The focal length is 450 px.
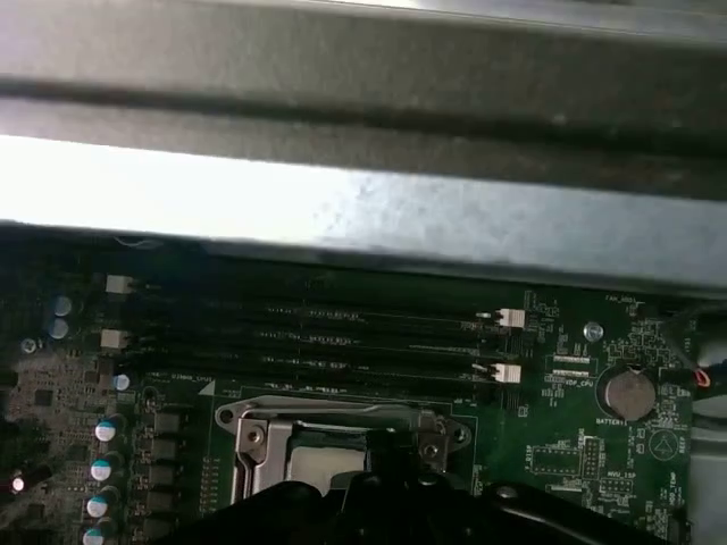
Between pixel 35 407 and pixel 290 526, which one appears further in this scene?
pixel 35 407

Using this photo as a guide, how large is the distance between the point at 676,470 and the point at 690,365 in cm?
5.1

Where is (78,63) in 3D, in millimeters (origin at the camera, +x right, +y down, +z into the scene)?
(-21, -16, 34)

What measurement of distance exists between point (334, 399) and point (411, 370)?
0.033 m

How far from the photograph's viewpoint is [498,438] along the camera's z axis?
0.182m

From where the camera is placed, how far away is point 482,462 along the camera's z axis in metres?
0.182

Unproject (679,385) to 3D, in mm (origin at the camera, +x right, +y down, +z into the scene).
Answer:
(132, 45, 184)

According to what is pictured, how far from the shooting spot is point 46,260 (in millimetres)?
182

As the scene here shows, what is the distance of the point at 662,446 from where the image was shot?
0.601 feet

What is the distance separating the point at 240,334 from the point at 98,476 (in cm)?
7.5

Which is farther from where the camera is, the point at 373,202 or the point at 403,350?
the point at 403,350

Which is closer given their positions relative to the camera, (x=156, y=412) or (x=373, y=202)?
(x=373, y=202)

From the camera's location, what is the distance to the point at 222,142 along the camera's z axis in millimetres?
35

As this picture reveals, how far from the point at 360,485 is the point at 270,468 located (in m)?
0.080

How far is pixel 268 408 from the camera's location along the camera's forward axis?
0.177 m

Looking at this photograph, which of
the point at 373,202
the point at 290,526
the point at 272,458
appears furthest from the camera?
the point at 272,458

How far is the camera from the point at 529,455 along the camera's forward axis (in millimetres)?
182

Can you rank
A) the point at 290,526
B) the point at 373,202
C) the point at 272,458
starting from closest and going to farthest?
the point at 373,202, the point at 290,526, the point at 272,458

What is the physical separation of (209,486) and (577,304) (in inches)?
6.56

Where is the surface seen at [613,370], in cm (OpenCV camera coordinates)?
(10.4, 3.8, 18.4)

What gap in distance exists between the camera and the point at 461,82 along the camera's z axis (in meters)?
0.034

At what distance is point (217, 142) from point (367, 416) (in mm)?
159

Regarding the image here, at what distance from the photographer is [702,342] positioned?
200mm
